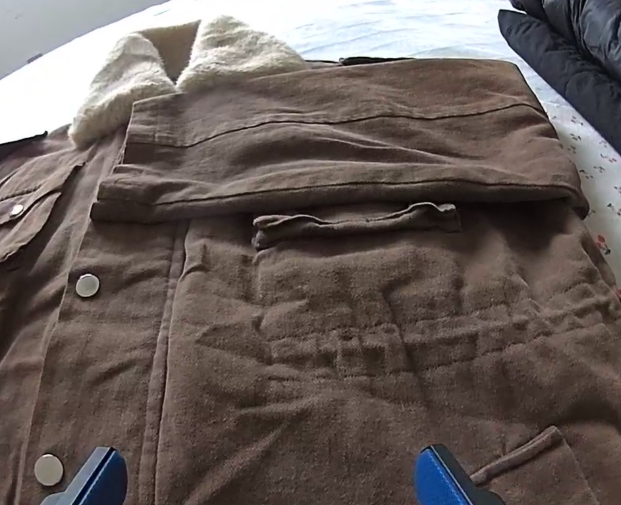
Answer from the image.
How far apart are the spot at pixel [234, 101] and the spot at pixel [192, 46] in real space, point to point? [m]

0.190 m

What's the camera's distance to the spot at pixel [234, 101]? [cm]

34.2 cm

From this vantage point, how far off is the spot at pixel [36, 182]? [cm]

34.2 cm

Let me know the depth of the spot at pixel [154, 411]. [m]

0.160 m

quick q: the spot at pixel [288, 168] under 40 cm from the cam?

yes

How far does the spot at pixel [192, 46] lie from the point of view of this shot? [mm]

460 mm

